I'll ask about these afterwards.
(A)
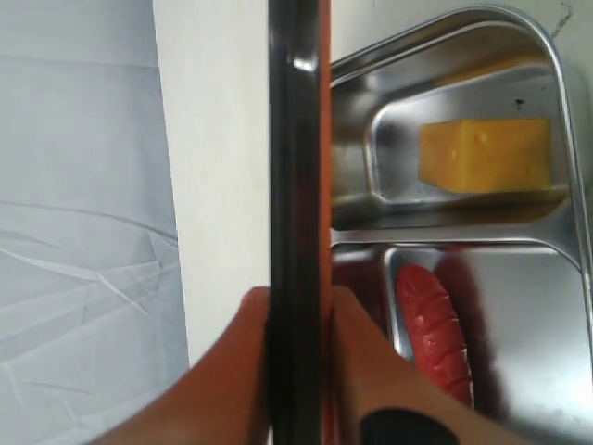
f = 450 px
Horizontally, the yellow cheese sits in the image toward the right.
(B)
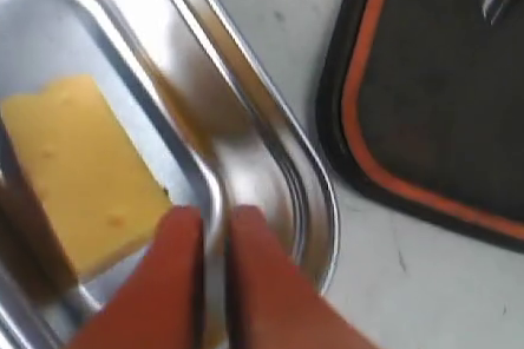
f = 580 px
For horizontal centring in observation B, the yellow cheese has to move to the right.
